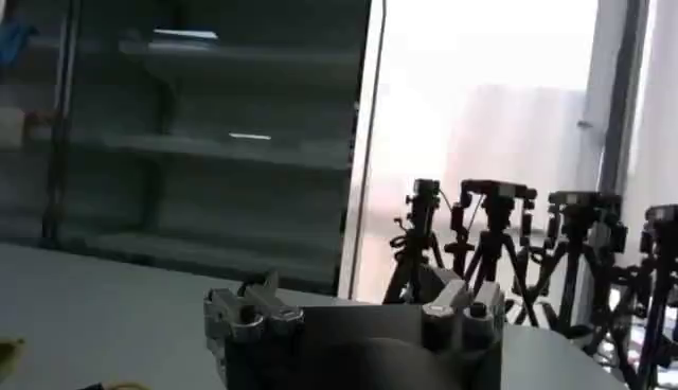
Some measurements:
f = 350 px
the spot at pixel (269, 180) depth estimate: 150.9 centimeters
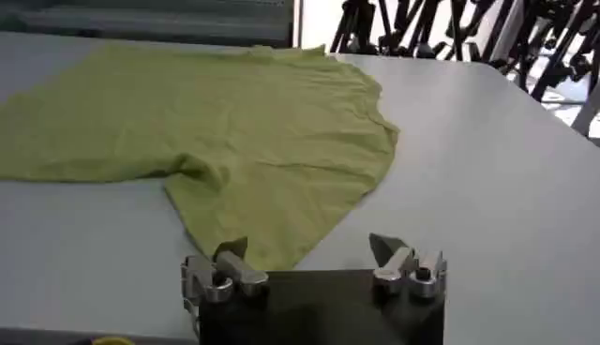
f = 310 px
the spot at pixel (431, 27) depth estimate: 119.6 centimeters
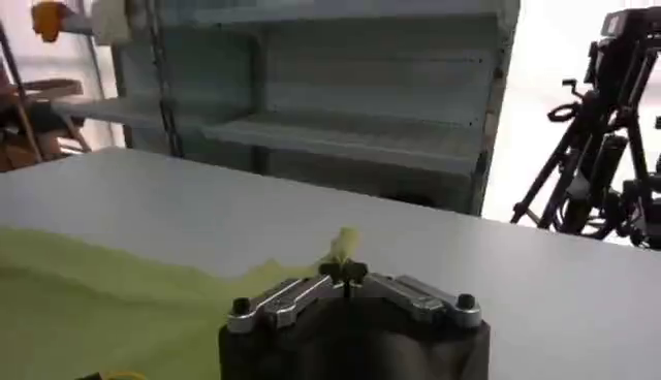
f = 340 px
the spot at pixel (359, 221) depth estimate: 42.5 centimeters
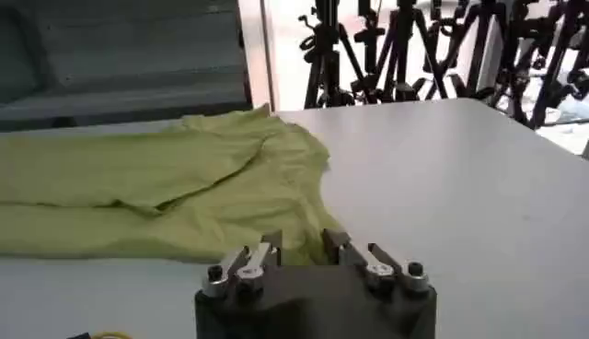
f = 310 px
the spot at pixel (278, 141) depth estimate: 41.4 centimeters
